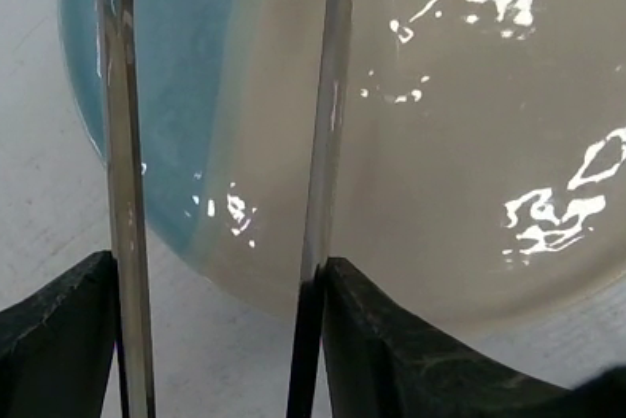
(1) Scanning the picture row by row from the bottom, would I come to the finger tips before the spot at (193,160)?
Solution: yes
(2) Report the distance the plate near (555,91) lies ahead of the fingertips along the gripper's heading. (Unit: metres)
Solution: ~0.05 m
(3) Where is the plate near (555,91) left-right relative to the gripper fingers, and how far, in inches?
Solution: right: 4 in
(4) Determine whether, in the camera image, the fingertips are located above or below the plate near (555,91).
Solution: below
